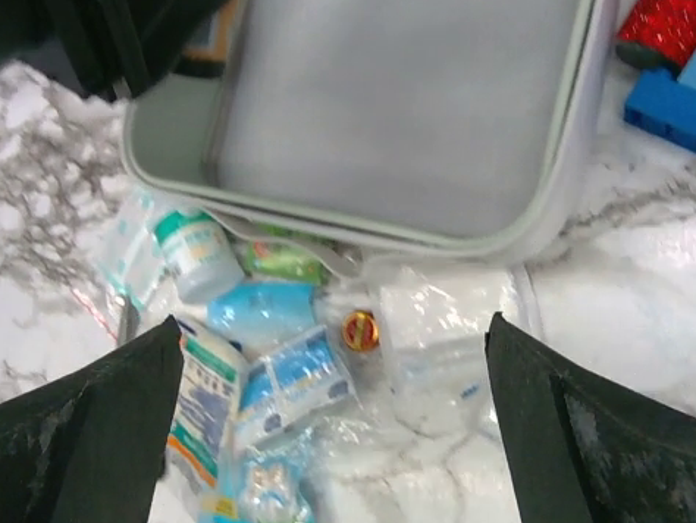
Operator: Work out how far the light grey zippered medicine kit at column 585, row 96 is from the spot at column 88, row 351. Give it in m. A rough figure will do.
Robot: It's about 0.41 meters.
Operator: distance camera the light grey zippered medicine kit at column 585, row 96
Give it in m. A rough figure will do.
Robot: Looks like 0.25 meters.
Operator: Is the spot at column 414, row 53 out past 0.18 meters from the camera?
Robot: Yes.
